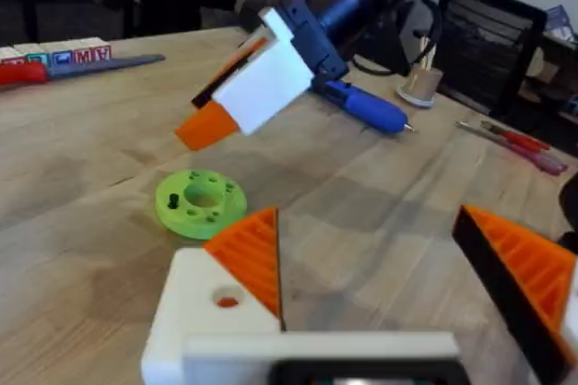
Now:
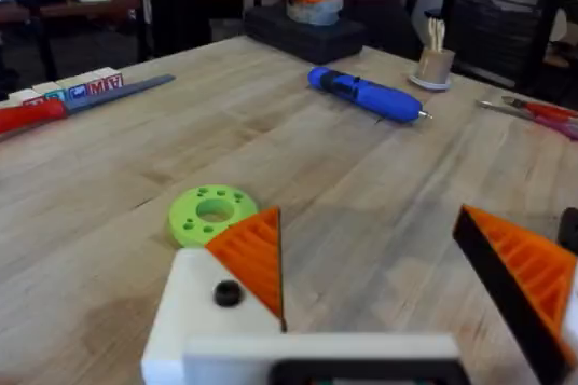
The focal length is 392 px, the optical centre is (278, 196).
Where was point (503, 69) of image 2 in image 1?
[480, 96]
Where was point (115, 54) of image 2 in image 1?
[98, 27]
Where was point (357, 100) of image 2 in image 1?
[346, 106]
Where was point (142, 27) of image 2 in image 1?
[130, 4]
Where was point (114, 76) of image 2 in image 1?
[103, 47]
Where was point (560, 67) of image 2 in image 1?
[532, 101]
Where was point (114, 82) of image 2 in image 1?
[102, 53]
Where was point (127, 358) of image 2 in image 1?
[95, 338]
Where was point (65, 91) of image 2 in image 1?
[48, 55]
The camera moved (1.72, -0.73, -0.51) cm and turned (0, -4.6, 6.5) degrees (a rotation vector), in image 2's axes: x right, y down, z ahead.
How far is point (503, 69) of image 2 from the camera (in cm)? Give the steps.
In image 1: (480, 96)
Lens distortion: small
With the camera's turn undone = (480, 96) rotated by (0, 4.6, -6.5) degrees = (508, 66)
Shift in x = 508 - 503 = 5 px, too small to triangulate
Estimated depth: about 150.1 cm
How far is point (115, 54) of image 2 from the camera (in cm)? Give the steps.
In image 1: (98, 27)
Lens distortion: small
With the camera's turn undone = (98, 27) rotated by (0, 4.6, -6.5) degrees = (118, 52)
Shift in x = 118 - 115 = 3 px, too small to triangulate
Estimated depth: about 305.7 cm
